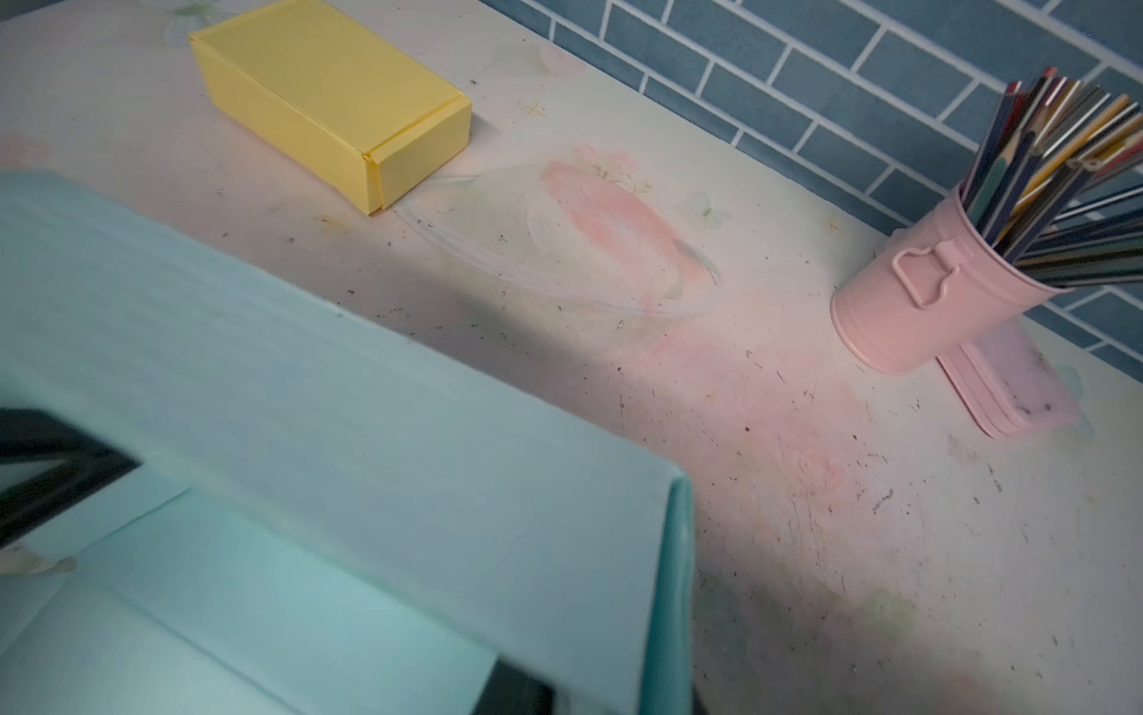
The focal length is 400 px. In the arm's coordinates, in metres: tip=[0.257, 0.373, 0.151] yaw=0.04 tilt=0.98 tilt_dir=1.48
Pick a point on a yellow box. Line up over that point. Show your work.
Yellow box: pixel (303, 75)
Going straight down, the gripper lands at: (526, 608)
Error right in the image ≈ -0.177 m
Error up in the image ≈ 0.306 m
Image right, in the arm's axes = (cos(yaw), sin(yaw)) = (cos(0.04), sin(0.04)) = (0.999, 0.040)
Image up, in the arm's axes = (-sin(yaw), cos(yaw)) = (-0.040, 0.999)
Move = error right · image right + error up · image up = -0.177 · (0.999, 0.040) + 0.306 · (-0.040, 0.999) = (-0.189, 0.299) m
Target = tip + move = (0.257, 0.373) + (-0.189, 0.299) = (0.068, 0.672) m
Distance to move = √((-0.189)² + 0.299²) = 0.354 m
Lined up before the move (within 0.02 m)? 0.354 ≥ 0.02, so no
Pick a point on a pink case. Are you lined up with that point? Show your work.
Pink case: pixel (1018, 398)
Going straight down, the gripper lands at: (526, 608)
Error right in the image ≈ 0.401 m
Error up in the image ≈ 0.142 m
Image right, in the arm's axes = (cos(yaw), sin(yaw)) = (cos(0.04), sin(0.04)) = (0.999, 0.040)
Image up, in the arm's axes = (-sin(yaw), cos(yaw)) = (-0.040, 0.999)
Move = error right · image right + error up · image up = 0.401 · (0.999, 0.040) + 0.142 · (-0.040, 0.999) = (0.395, 0.158) m
Target = tip + move = (0.257, 0.373) + (0.395, 0.158) = (0.652, 0.531) m
Distance to move = √(0.395² + 0.158²) = 0.425 m
Lined up (within 0.02 m)? 0.425 ≥ 0.02, so no
